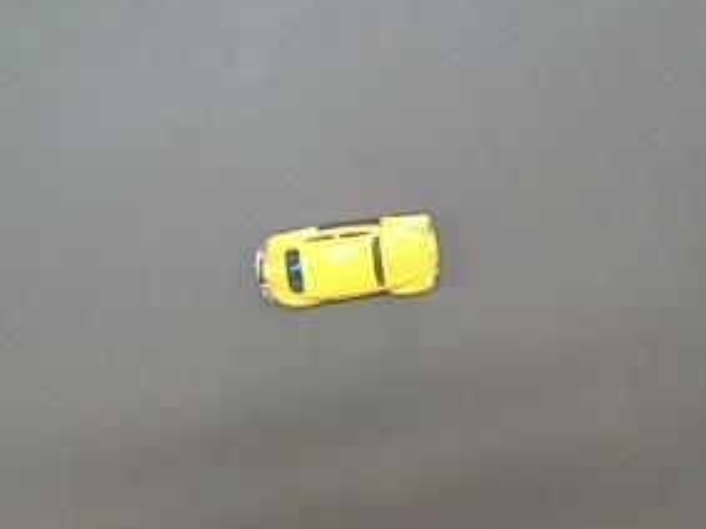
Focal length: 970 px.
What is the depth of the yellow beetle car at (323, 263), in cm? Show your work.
Actual span ≈ 11.1 cm
Opposite edges: (255, 271), (439, 251)
Span in the image = sqrt((439 - 255)^2 + (271 - 251)^2) = 185 px
Depth = focal length * actual span / span in the image = 970 * 11.1 / 185 = 58.2 cm
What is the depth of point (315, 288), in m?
0.572
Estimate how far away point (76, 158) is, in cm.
58.6
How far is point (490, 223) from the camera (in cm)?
59.8
